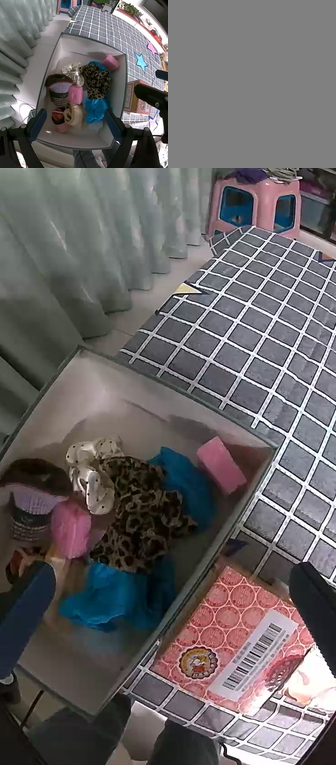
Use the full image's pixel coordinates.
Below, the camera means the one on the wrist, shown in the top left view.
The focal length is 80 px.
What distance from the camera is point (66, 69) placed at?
0.745 feet

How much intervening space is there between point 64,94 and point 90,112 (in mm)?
85

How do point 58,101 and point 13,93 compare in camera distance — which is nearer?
point 58,101

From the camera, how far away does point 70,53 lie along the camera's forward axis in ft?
0.907

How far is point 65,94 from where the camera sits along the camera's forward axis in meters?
0.183

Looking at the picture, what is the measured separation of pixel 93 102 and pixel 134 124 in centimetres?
27.5

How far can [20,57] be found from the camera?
0.557 m

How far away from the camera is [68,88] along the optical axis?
0.642 feet

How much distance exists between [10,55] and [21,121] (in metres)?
0.717

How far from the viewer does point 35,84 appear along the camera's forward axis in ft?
2.415

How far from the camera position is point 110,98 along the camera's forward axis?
0.257m

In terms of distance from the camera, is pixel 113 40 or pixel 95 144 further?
pixel 113 40

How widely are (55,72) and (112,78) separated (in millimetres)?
201

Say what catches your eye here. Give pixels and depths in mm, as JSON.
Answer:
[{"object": "white box", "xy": [124, 82], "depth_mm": 204}]

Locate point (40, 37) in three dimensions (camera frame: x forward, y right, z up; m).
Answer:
(0.824, -0.566, 0.643)

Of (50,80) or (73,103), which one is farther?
(73,103)

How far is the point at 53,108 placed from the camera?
0.232 metres

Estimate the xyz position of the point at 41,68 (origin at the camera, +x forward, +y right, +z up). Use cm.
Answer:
(77.5, -46.4, 18.0)
